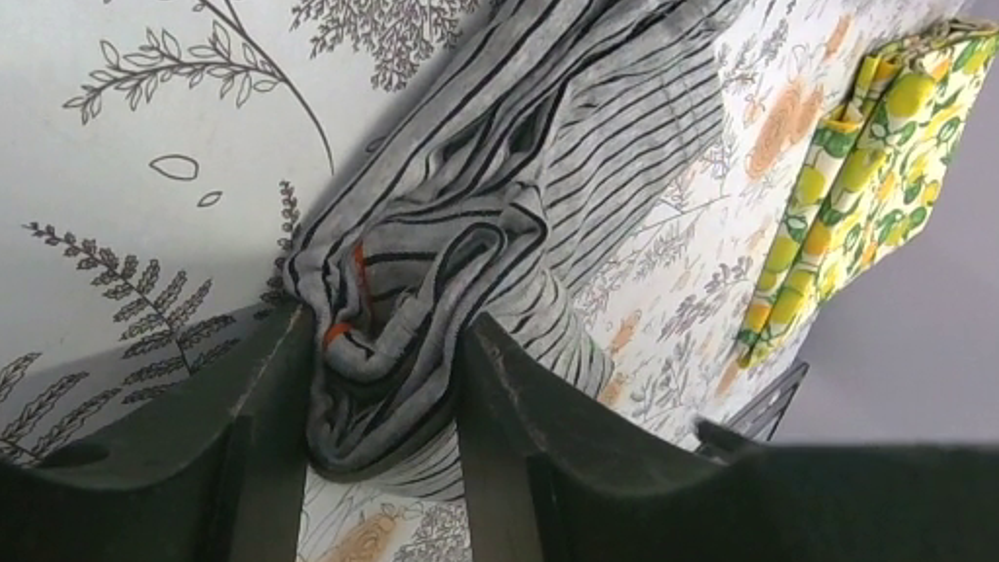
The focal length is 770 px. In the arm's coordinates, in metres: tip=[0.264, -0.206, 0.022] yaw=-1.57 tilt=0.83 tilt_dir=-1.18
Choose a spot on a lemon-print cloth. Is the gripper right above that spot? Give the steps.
Lemon-print cloth: at (877, 160)
Going straight down, the gripper lands at: (379, 314)
Gap right in the picture ≈ 0.345 m
Gap up in the picture ≈ -0.096 m (as if seen from straight overhead; perspective puts the point's pixel above the landing spot)
Picture right, in the arm's axes = (cos(yaw), sin(yaw)) = (cos(-1.57), sin(-1.57)) = (0.001, -1.000)
Picture up, in the arm's axes = (-sin(yaw), cos(yaw)) = (1.000, 0.001)
Move = gap right * picture right + gap up * picture up = 0.345 * (0.001, -1.000) + (-0.096) * (1.000, 0.001) = (-0.096, -0.345) m
Goal = tip + move = (0.264, -0.206) + (-0.096, -0.345) = (0.168, -0.551) m
Distance to move = sqrt((-0.096)^2 + (-0.345)^2) = 0.358 m
Lined up (within 0.02 m)? 0.358 >= 0.02, so no
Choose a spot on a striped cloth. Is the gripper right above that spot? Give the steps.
Striped cloth: at (564, 116)
Going straight down, the gripper lands at: (379, 314)
Gap right in the picture ≈ 0.041 m
Gap up in the picture ≈ 0.032 m
Picture right, in the arm's axes = (cos(yaw), sin(yaw)) = (cos(-1.57), sin(-1.57)) = (0.001, -1.000)
Picture up, in the arm's axes = (-sin(yaw), cos(yaw)) = (1.000, 0.001)
Move = gap right * picture right + gap up * picture up = 0.041 * (0.001, -1.000) + 0.032 * (1.000, 0.001) = (0.032, -0.041) m
Goal = tip + move = (0.264, -0.206) + (0.032, -0.041) = (0.296, -0.247) m
Distance to move = sqrt(0.032^2 + (-0.041)^2) = 0.052 m
Lined up (within 0.02 m)? 0.052 >= 0.02, so no
